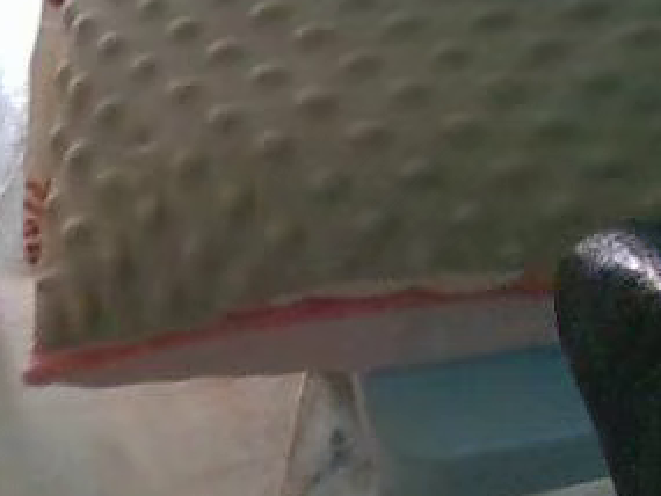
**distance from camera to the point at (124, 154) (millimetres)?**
280 mm or so.

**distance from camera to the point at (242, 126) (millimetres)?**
274 mm or so.

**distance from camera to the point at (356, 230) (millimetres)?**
268 mm or so.

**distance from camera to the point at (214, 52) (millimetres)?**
287 mm or so.

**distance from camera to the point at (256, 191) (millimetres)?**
270 mm or so.

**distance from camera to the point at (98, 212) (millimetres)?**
278 mm or so.

